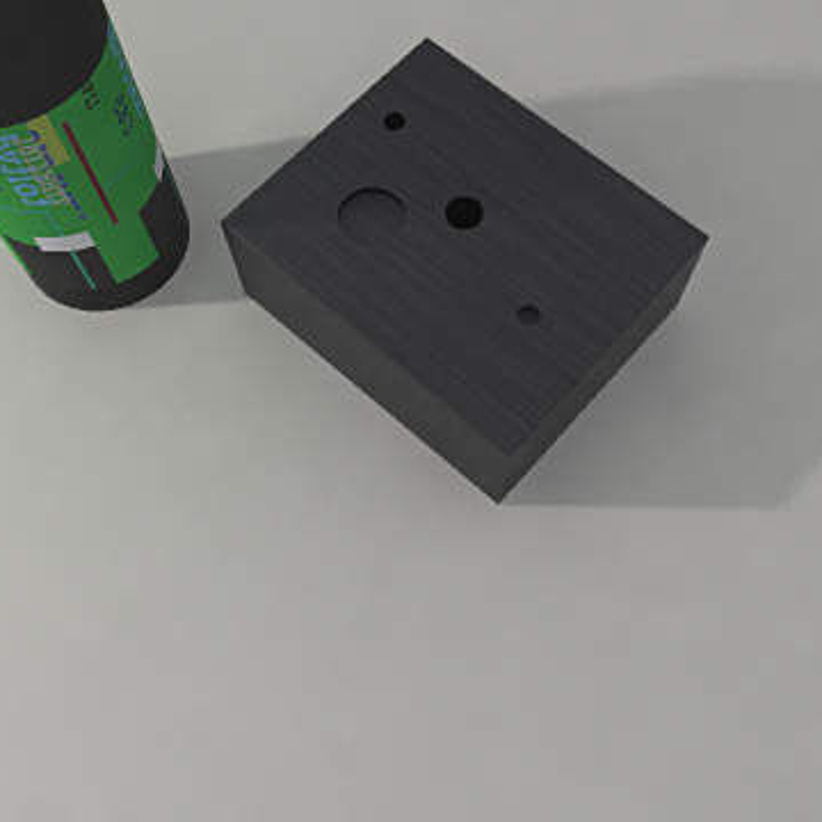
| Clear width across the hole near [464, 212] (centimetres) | 1.1 |
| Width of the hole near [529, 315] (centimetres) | 0.6 |
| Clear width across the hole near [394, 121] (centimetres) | 0.7 |
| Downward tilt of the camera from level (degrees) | 68 |
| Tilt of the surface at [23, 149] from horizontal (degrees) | 90 |
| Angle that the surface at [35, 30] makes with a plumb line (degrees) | 25 |
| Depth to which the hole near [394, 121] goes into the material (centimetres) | 0.7 |
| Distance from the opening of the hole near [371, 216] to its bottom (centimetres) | 0.3 |
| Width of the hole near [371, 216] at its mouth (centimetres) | 2.0 |
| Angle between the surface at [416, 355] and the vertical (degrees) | 90 |
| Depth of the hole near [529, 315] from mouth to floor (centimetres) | 0.3 |
